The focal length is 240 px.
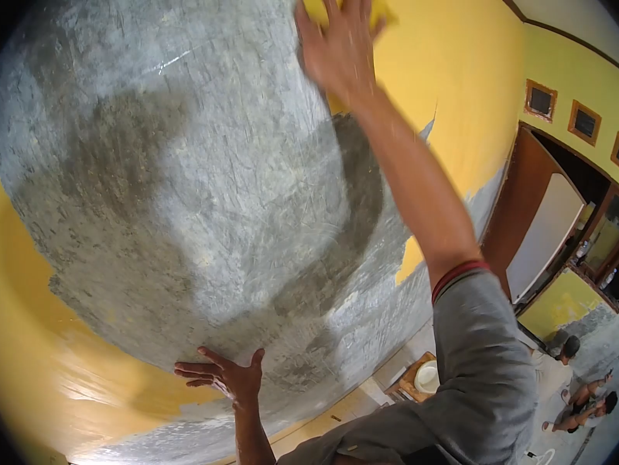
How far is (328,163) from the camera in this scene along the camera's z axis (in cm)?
31.4

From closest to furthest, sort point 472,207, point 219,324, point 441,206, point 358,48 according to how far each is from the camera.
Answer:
point 358,48
point 441,206
point 219,324
point 472,207

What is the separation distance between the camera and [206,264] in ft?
0.906

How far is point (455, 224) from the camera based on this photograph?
0.802ft

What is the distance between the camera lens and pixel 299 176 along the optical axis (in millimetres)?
296

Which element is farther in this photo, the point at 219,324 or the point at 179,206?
the point at 219,324

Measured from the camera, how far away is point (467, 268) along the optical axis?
236mm

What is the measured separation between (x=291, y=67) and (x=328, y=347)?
2.373 ft

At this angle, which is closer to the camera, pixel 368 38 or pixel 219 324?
pixel 368 38

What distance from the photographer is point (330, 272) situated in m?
0.456

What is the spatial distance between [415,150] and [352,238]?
9.26 inches

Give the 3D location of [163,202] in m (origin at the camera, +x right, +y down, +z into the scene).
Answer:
(-0.148, -0.030, 0.207)

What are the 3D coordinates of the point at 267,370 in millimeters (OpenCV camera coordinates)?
(-112, 361, 541)

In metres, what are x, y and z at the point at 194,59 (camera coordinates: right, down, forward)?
(-0.104, -0.154, 0.152)

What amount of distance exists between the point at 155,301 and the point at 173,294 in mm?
28

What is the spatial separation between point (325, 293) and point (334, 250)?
119 mm

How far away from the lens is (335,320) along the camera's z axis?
58.9 cm

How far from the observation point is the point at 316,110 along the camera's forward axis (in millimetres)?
258

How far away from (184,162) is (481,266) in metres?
0.350

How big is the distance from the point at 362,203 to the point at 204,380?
459 millimetres

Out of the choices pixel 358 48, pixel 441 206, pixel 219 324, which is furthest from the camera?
pixel 219 324

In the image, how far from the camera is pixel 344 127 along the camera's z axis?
0.294m
